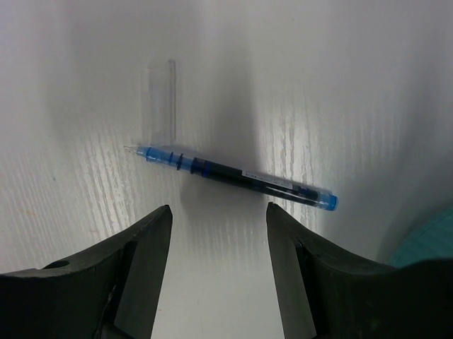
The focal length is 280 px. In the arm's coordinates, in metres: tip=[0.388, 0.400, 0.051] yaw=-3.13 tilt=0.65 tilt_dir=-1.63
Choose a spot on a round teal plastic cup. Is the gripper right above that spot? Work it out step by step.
Round teal plastic cup: at (433, 239)
Where the gripper would land: (217, 197)
Error right in the image: about 0.109 m
Error up in the image: about -0.014 m
Image right, in the arm's axes = (cos(yaw), sin(yaw)) = (cos(-3.13), sin(-3.13)) = (-1.000, -0.012)
Image up, in the arm's axes = (-sin(yaw), cos(yaw)) = (0.012, -1.000)
Move = error right * image right + error up * image up = 0.109 * (-1.000, -0.012) + (-0.014) * (0.012, -1.000) = (-0.109, 0.013) m
Goal = tip + move = (0.388, 0.400) + (-0.109, 0.013) = (0.279, 0.413) m
Length of the move = sqrt((-0.109)^2 + 0.013^2) = 0.110 m
Lined up (within 0.02 m)? 0.110 >= 0.02, so no
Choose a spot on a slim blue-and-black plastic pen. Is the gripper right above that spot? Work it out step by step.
Slim blue-and-black plastic pen: at (233, 179)
Where the gripper would land: (217, 197)
Error right in the image: about 0.009 m
Error up in the image: about 0.013 m
Image right, in the arm's axes = (cos(yaw), sin(yaw)) = (cos(-3.13), sin(-3.13)) = (-1.000, -0.012)
Image up, in the arm's axes = (-sin(yaw), cos(yaw)) = (0.012, -1.000)
Move = error right * image right + error up * image up = 0.009 * (-1.000, -0.012) + 0.013 * (0.012, -1.000) = (-0.009, -0.013) m
Goal = tip + move = (0.388, 0.400) + (-0.009, -0.013) = (0.379, 0.387) m
Length of the move = sqrt((-0.009)^2 + (-0.013)^2) = 0.016 m
Lined up (within 0.02 m)? 0.016 < 0.02, so yes
